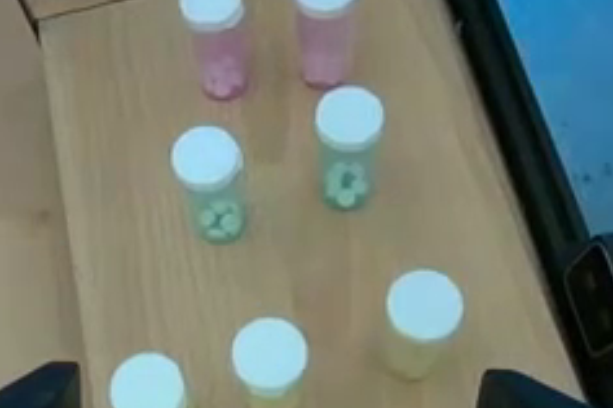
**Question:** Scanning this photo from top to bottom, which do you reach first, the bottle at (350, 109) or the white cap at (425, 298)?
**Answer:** the bottle

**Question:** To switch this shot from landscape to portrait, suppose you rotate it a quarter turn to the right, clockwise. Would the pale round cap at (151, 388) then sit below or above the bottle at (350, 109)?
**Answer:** above

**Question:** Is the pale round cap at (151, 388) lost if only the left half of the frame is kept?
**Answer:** no

